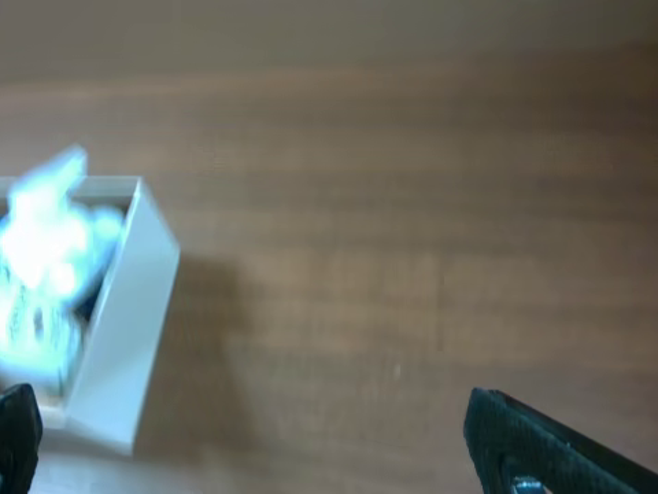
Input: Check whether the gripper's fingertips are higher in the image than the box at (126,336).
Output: no
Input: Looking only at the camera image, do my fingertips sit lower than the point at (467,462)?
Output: no
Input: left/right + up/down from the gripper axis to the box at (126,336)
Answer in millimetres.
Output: left 106 millimetres, then down 132 millimetres
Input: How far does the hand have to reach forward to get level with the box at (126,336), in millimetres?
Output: about 206 millimetres
